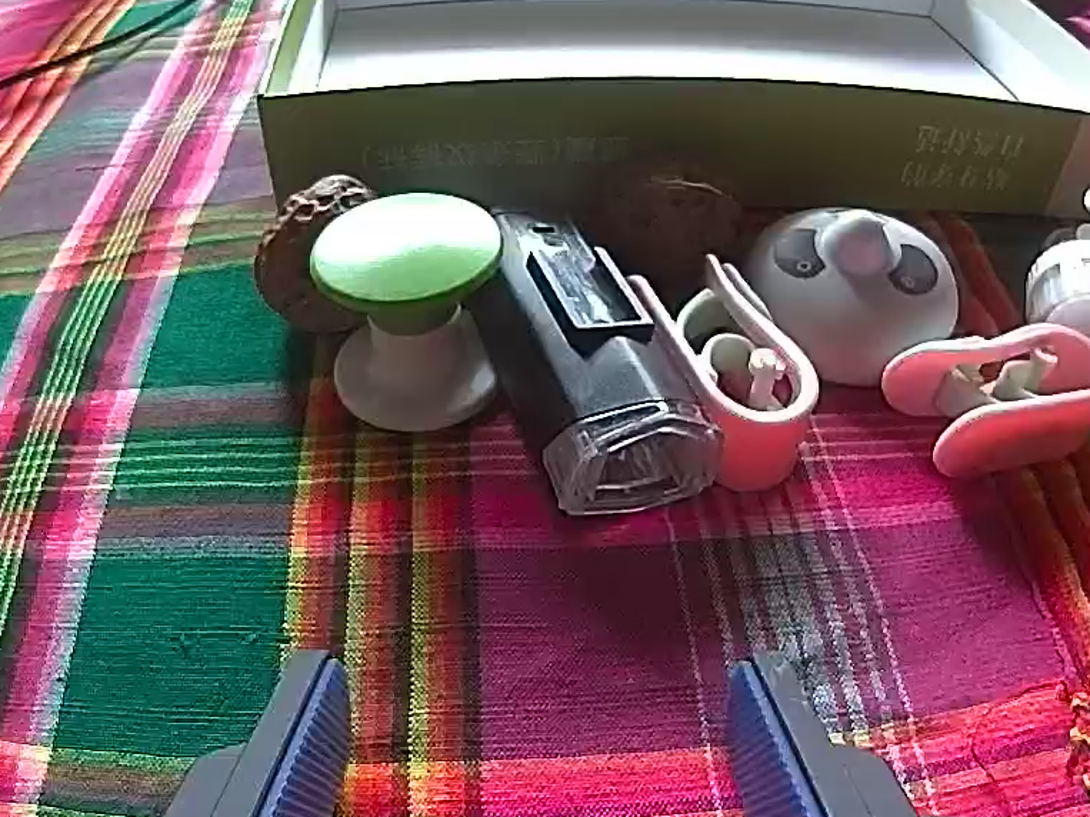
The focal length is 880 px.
Query: Express, in the camera's frame, the shift needed to bring the pink clip seen at (755, 393) to the location of the torch seen at (612, 366): left/right, up/down, forward/back. Measure in cm. Positive means right and up and forward.
Result: [-2.6, +0.4, -0.9]
Query: is the torch too wide for a gripper opening of 4.8 centimetres?
Result: nope
Query: To get to the pink clip, must the green knob move right or left in the picture?
Result: right
Query: Given that the box seen at (682, 122) won't move, must the green knob go left or right to reach it?
Result: right
Query: Should the box seen at (682, 122) go down or up in the frame in order to reach the pink clip?
Result: down
Query: To get to the green knob, what vertical direction in the photo does the box seen at (682, 122) need to move in?
Result: down
